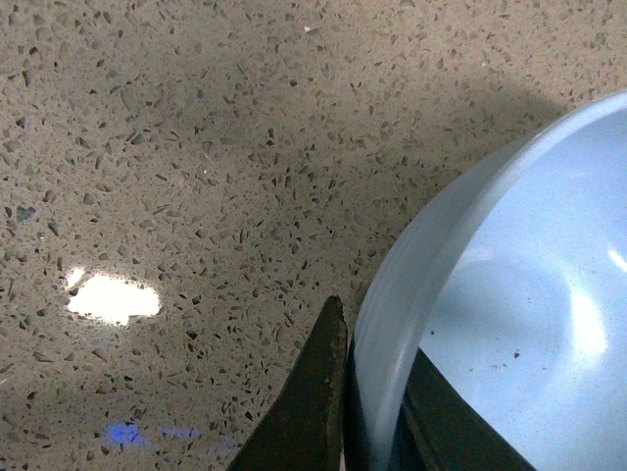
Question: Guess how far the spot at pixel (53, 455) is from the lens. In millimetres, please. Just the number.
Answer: 101

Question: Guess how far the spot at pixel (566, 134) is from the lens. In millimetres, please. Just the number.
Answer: 66

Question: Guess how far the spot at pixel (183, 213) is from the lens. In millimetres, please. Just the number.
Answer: 107

